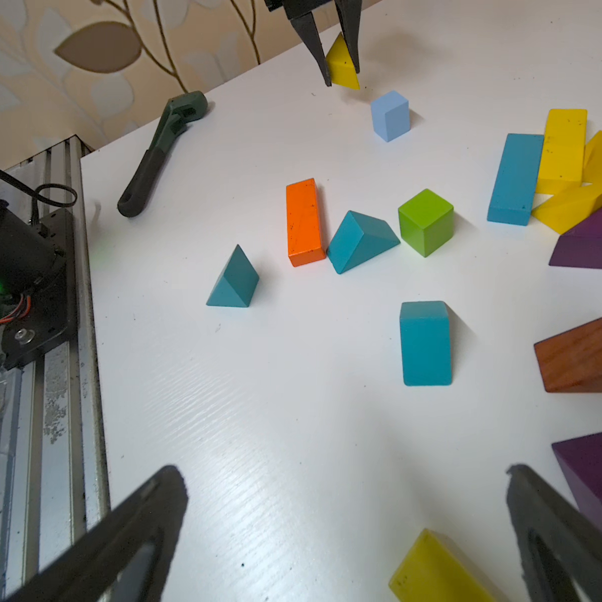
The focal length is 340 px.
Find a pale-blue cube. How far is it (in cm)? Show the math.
Location: (390, 107)
Opposite edges: (373, 125), (408, 106)
Size in the image = √((408 - 373)² + (125 - 106)²) = 40 px
Real size ≈ 3.9 cm
Distance = focal length × real size / size in the image = 340 × 3.9 / 40 = 33.1 cm
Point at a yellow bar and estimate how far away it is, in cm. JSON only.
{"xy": [561, 164], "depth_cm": 26.9}
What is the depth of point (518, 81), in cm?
36.5
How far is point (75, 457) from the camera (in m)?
0.241
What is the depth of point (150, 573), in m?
0.084
